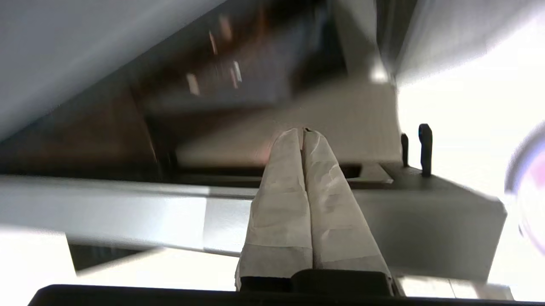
the depth at the spot at [441, 114]? Answer in millimeters. Tell me briefly.
Roughly 328 mm.

The spot at [82, 271] or the spot at [519, 245]: which one is nearer the camera? Tell me briefly.
The spot at [519, 245] is closer to the camera.

What's the camera's distance to the spot at [461, 112]? Answer in millimeters. Tell me briefly.
About 321 mm.

Please compute the straight-line distance between the spot at [500, 39] and the spot at [441, 114]. Answer in millimeters. Tell me briefly.
Straight line: 99 mm.

How far from the camera would you say the spot at [500, 39] is? Answer in millimeters. Tell me briefly.
I'd say 303 mm.

Determine whether the spot at [497, 82] is positioned at a distance of less than 750 mm from the camera. Yes or no?
yes

Can you tell how far the spot at [531, 51] is from the camera? Answer in millimeters. Tell me briefly.
Close to 296 mm.

